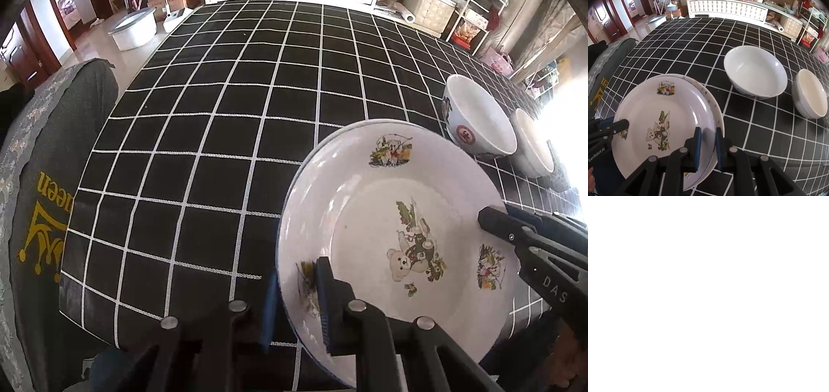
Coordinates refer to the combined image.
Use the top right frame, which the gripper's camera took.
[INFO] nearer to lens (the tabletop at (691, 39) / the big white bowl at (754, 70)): the big white bowl
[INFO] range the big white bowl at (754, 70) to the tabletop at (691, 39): 20 cm
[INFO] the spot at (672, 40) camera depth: 28 cm
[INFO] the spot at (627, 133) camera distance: 13 cm
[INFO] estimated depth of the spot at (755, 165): 6 cm
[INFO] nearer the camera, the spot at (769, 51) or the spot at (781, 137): the spot at (781, 137)
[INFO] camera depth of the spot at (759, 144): 14 cm
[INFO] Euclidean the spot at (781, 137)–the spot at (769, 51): 23 cm
